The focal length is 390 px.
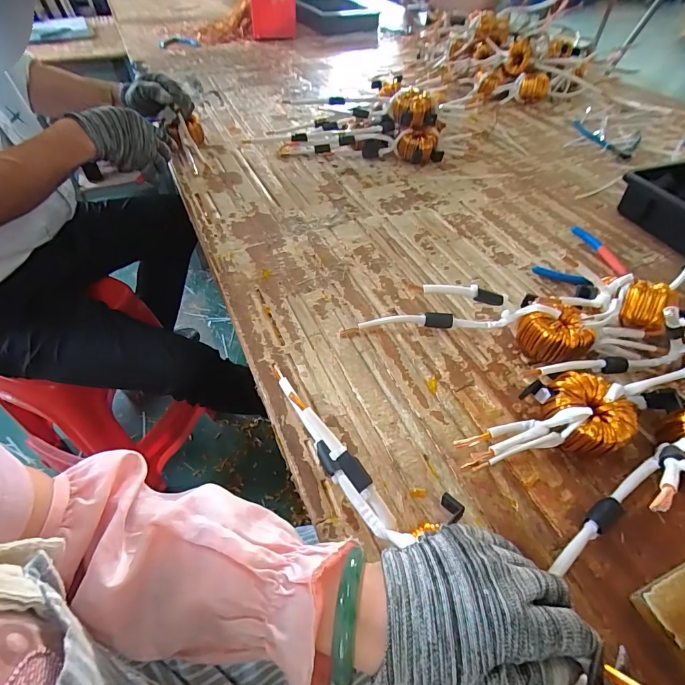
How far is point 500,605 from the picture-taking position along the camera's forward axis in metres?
0.191

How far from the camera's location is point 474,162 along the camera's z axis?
764 mm

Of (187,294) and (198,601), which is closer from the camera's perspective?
(198,601)

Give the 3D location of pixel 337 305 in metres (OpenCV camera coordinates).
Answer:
(-0.006, -0.046, 0.491)

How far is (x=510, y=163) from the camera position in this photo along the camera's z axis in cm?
76.9

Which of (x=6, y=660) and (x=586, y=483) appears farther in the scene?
(x=586, y=483)

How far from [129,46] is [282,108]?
3.034ft

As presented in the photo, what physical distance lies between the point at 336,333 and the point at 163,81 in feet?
1.858

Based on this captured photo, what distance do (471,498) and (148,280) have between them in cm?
90.6

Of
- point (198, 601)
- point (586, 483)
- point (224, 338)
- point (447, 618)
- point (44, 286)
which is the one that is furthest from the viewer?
point (224, 338)

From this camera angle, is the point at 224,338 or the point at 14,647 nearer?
the point at 14,647

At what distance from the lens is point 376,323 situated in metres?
0.456

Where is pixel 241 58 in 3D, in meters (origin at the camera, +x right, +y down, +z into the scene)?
(-0.331, -0.926, 1.268)

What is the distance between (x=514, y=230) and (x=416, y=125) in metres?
0.278

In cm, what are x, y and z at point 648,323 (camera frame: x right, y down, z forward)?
(32.9, -2.0, 41.9)

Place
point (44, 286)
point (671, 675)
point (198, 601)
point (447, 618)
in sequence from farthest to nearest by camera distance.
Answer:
point (44, 286) > point (671, 675) > point (198, 601) > point (447, 618)

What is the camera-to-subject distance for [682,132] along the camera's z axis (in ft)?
2.831

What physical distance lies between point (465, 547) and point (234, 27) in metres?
1.726

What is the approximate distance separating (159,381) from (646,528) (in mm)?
652

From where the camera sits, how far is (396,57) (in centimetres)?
118.1

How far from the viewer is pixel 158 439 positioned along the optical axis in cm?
101.5

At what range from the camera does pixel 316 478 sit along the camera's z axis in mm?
344

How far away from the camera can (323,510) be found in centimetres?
32.5
